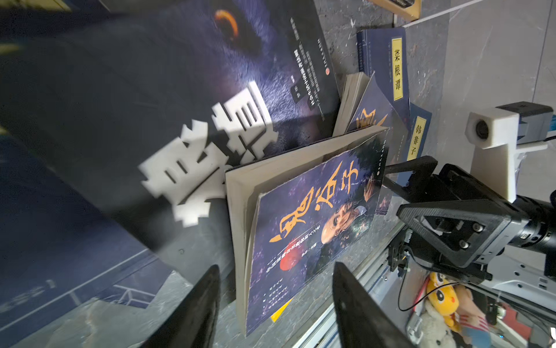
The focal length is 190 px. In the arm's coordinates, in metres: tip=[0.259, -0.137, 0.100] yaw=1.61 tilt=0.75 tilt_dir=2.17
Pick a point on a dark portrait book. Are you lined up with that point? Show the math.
Dark portrait book: pixel (304, 197)
Spot straight below the gripper: (239, 246)
Gap right in the picture: about 0.047 m
Gap up in the picture: about 0.024 m
Picture right, in the arm's axes = (cos(yaw), sin(yaw)) = (cos(1.61), sin(1.61)) = (-0.039, 0.999)
Picture up, in the arm's axes = (-sin(yaw), cos(yaw)) = (-0.999, -0.039)
Move = gap right * picture right + gap up * picture up = 0.047 * (-0.039, 0.999) + 0.024 * (-0.999, -0.039) = (-0.026, 0.046) m
Goal = tip + move = (0.259, -0.137) + (-0.026, 0.046) = (0.233, -0.091) m
Distance to move = sqrt((-0.026)^2 + 0.046^2) = 0.053 m
Lined up (within 0.02 m)? 0.053 >= 0.02, so no
